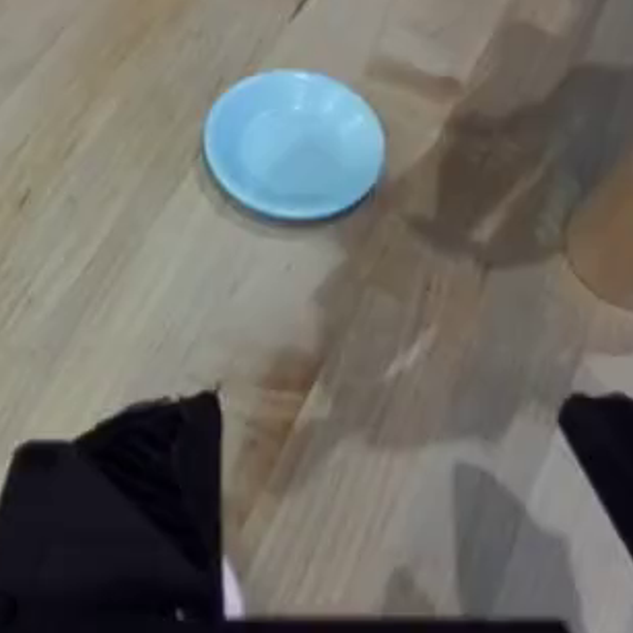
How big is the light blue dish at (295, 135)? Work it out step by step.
Real span ≈ 7.9 cm
Opposite edges: (205, 145), (384, 145)
Apparent span = 384 − 205 = 179 px
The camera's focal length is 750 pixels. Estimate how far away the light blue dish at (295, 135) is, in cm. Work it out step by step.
Depth = focal length × real span ÷ apparent span = 750 × 7.9 ÷ 179 = 33.1 cm
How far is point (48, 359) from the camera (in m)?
0.296
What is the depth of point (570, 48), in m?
0.374
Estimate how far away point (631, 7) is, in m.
0.387
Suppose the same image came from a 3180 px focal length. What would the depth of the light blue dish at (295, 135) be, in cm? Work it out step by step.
Depth = focal length × real span ÷ apparent span = 3180 × 7.9 ÷ 179 = 140.3 cm
